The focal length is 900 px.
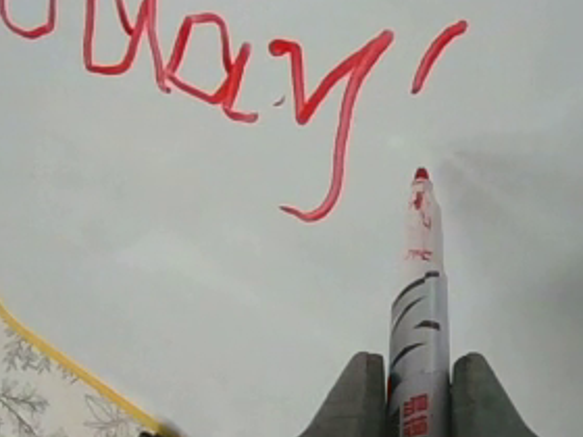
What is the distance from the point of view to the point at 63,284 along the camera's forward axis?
0.353 metres

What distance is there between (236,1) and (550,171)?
0.283ft

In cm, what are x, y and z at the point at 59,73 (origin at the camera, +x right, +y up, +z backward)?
(-6.8, 4.3, -28.3)

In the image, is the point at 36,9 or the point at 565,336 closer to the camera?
the point at 565,336

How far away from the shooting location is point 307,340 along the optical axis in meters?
0.273

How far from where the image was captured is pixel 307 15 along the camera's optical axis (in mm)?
208

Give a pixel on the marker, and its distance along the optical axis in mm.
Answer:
[417,315], 151 mm

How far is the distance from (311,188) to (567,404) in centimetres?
8.6

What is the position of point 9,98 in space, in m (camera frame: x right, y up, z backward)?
(-0.089, 0.038, -0.307)

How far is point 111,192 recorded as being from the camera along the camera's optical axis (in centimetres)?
29.9

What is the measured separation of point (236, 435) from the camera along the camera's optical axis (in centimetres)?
33.4

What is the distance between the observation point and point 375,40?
0.650 ft

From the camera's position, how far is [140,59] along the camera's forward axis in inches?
10.02

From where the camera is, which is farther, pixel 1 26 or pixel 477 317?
pixel 1 26

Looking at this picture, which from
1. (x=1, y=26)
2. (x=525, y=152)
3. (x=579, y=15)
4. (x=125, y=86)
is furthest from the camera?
(x=1, y=26)

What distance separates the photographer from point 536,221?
0.193m

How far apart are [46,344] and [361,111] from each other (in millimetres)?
231
